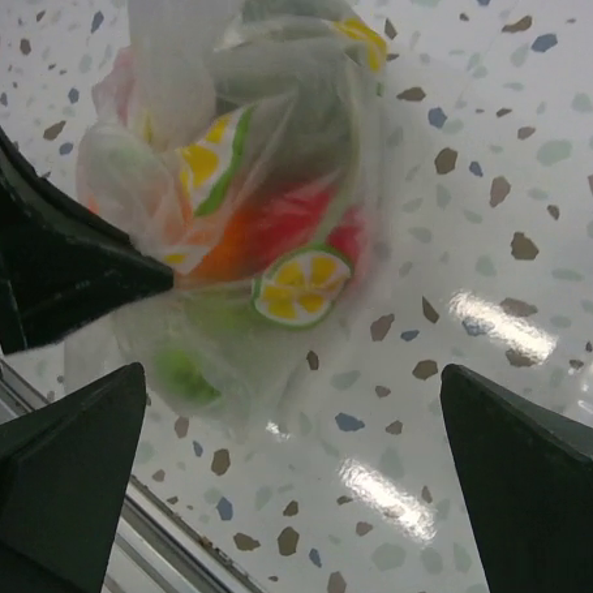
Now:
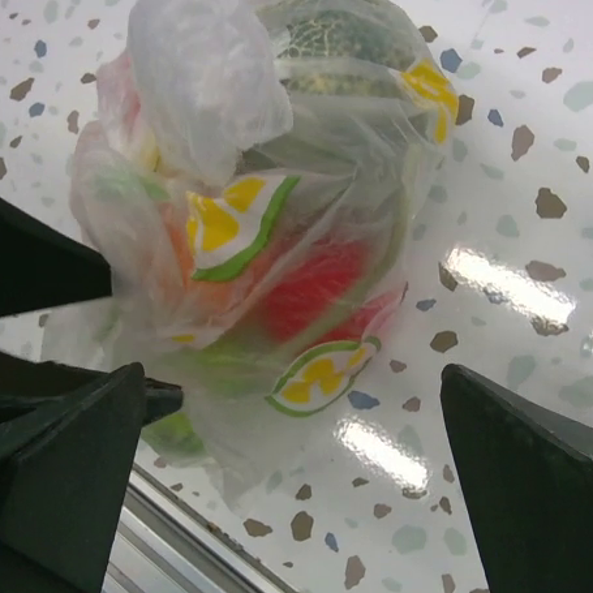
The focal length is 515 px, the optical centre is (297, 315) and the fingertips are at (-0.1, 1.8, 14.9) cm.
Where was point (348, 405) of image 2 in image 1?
[335, 427]
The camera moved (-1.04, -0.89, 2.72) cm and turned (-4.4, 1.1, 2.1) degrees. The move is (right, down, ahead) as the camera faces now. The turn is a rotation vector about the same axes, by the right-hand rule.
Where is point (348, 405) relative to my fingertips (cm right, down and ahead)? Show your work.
Same point in image 1: (335, 427)
Lens distortion: small
Corrected for the turn = (335, 427) rotated by (4.4, -1.1, -2.1) degrees = (328, 385)
Parallax in x = 328 - 348 = -20 px
Pixels from centre = 328 - 297 = 31 px
Depth = (focal length * move right - pixels from centre * move ahead) / parallax = (515 * (-1.04) - 31 * 2.72) / (-20) = (-535.6 - 84.32) / (-20) = -619.92 / (-20) = 31.0 cm
Right of the camera = (x - centre x) * depth / focal length = (348 - 297) * 31.0 / 515 = 3.1 cm
Down from the camera = (y - centre y) * depth / focal length = (405 - 315) * 31.0 / 515 = 5.4 cm
Offset = (right, down, depth) - fingertips = (3.1, 5.4, 31.0) - (-0.1, 1.8, 14.9) = (3.2, 3.6, 16.1) cm
If I closed now, would that point be between the fingertips? no
